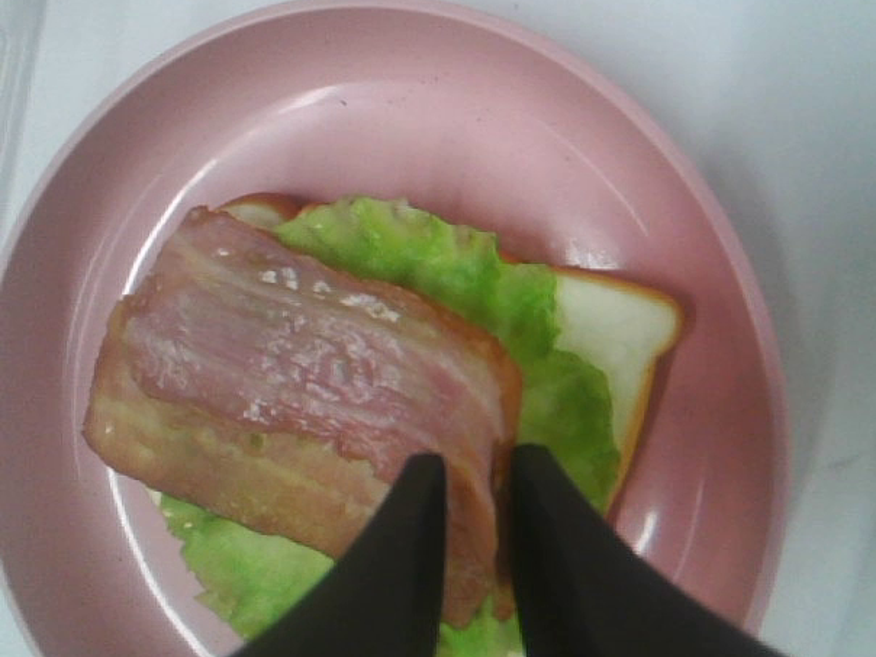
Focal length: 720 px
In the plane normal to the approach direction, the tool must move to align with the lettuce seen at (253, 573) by five centimetres to the left and six centimetres down.
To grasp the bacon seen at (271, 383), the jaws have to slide left.
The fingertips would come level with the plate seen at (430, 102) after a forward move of ten centimetres.
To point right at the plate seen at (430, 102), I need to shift one centimetre to the left and six centimetres up.
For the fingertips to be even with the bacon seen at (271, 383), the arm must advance six centimetres.
